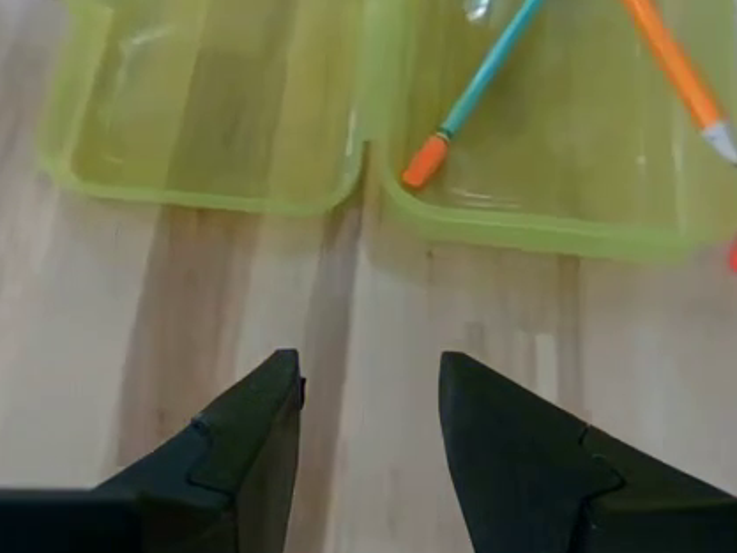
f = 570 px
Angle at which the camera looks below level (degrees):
71°
